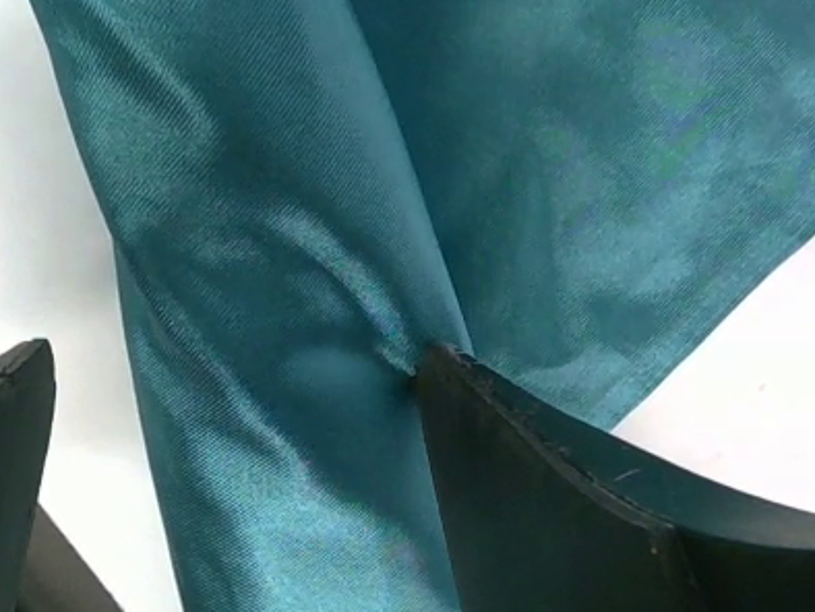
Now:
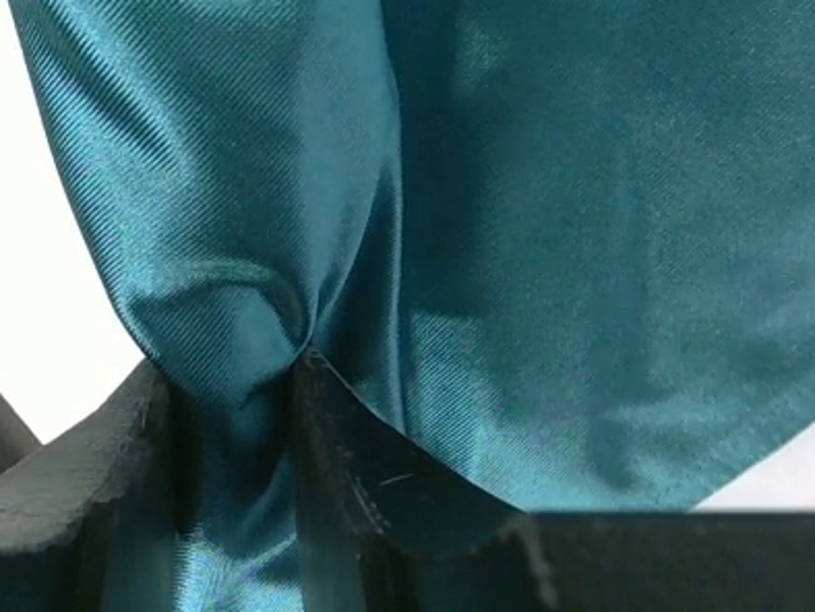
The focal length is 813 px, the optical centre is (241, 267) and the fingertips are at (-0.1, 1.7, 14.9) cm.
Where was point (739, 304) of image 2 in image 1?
[621, 276]
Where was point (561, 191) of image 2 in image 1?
[491, 184]
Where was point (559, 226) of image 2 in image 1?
[487, 215]
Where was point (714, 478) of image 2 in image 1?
[605, 423]
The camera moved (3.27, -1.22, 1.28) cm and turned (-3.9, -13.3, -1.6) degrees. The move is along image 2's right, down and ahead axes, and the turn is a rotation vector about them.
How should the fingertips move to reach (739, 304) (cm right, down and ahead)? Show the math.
Match in image 1: (621, 276)
Lens distortion: small
With the camera's turn undone = (621, 276) rotated by (3.9, 13.3, 1.6) degrees = (885, 233)
Shift in x = 885 - 739 = 146 px
Pixels from centre = 885 - 241 = 644 px
Depth = (focal length * move right - pixels from centre * move ahead) / shift = (813 * 3.27 - 644 * 1.28) / 146 = (2658.51 - 824.32) / 146 = 1834.19 / 146 = 12.6 cm
Right of the camera = (x - centre x) * depth / focal length = (739 - 241) * 12.6 / 813 = 7.7 cm
Down from the camera = (y - centre y) * depth / focal length = (304 - 267) * 12.6 / 813 = 0.6 cm
From the fingertips = (right, down, depth) - fingertips = (7.7, 0.6, 12.6) - (-0.1, 1.7, 14.9) = (7.8, -1.1, -2.3) cm
Between the fingers? no
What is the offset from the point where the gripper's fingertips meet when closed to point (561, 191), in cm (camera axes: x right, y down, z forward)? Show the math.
Match in image 1: (491, 184)
Lens distortion: small
With the camera's turn undone = (491, 184) rotated by (3.9, 13.3, 1.6) degrees = (725, 126)
Shift in x = 725 - 561 = 164 px
Pixels from centre = 725 - 241 = 484 px
Depth = (focal length * move right - pixels from centre * move ahead) / shift = (813 * 3.27 - 484 * 1.28) / 164 = (2658.51 - 619.52) / 164 = 2038.99 / 164 = 12.4 cm
Right of the camera = (x - centre x) * depth / focal length = (561 - 241) * 12.4 / 813 = 4.9 cm
Down from the camera = (y - centre y) * depth / focal length = (191 - 267) * 12.4 / 813 = -1.2 cm
From the fingertips = (right, down, depth) - fingertips = (4.9, -1.2, 12.4) - (-0.1, 1.7, 14.9) = (5.0, -2.9, -2.5) cm
Between the fingers? no
